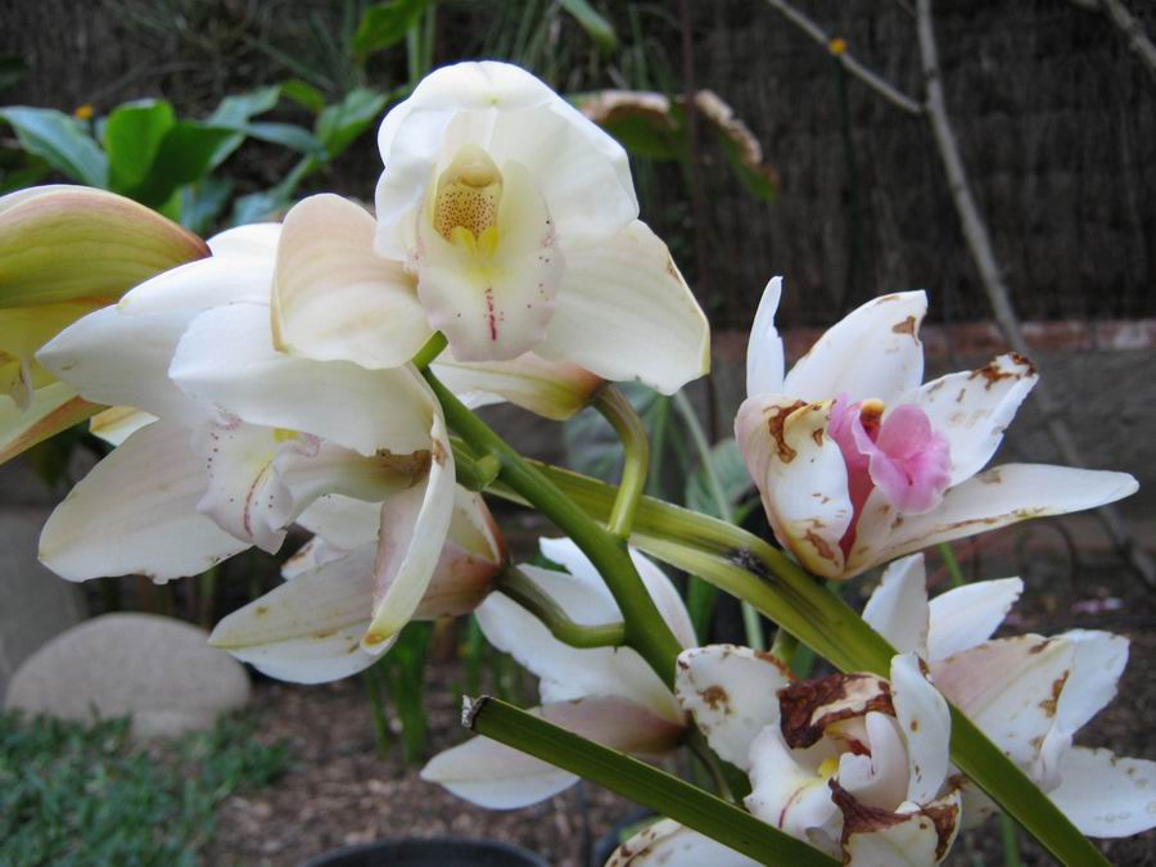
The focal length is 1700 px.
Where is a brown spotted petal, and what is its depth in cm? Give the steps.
Pixel: (798, 477)
Opposite edges: (768, 394), (834, 577)
Span in the image = sqrt((834 - 768)^2 + (577 - 394)^2) = 195 px
Actual span: about 3.9 cm
Distance from the camera = focal length * actual span / span in the image = 1700 * 3.9 / 195 = 34.0 cm
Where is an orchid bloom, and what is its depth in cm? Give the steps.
Pixel: (242, 437)
Opposite edges: (37, 356), (450, 522)
Span in the image = sqrt((450 - 37)^2 + (522 - 356)^2) = 445 px
Actual span: about 8.5 cm
Distance from the camera = focal length * actual span / span in the image = 1700 * 8.5 / 445 = 32.5 cm
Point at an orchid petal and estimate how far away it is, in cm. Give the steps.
Pixel: (998, 505)
Opposite edges: (857, 541), (1127, 474)
Span in the image = sqrt((1127 - 857)^2 + (541 - 474)^2) = 278 px
Actual span: about 5.8 cm
Distance from the camera = focal length * actual span / span in the image = 1700 * 5.8 / 278 = 35.5 cm
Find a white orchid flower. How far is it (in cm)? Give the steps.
Pixel: (491, 243)
Opposite edges: (287, 220), (676, 270)
Span in the image = sqrt((676 - 287)^2 + (270 - 220)^2) = 392 px
Actual span: about 7.8 cm
Distance from the camera = focal length * actual span / span in the image = 1700 * 7.8 / 392 = 33.8 cm
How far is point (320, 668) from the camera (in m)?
0.36
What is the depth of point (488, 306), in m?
0.33
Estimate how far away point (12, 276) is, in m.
0.32
